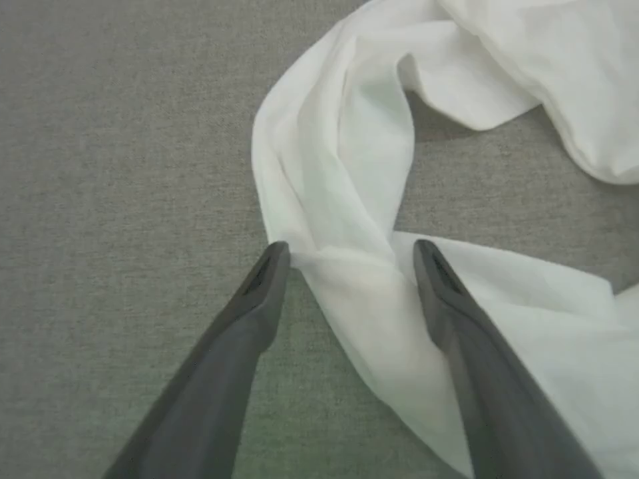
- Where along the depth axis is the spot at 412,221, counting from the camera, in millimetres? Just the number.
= 119
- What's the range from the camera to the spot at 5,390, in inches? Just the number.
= 5.1
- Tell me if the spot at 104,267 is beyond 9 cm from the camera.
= yes
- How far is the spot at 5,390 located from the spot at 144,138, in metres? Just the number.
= 0.116
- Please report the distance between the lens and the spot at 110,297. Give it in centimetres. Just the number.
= 13.2
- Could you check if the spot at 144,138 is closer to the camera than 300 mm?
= yes
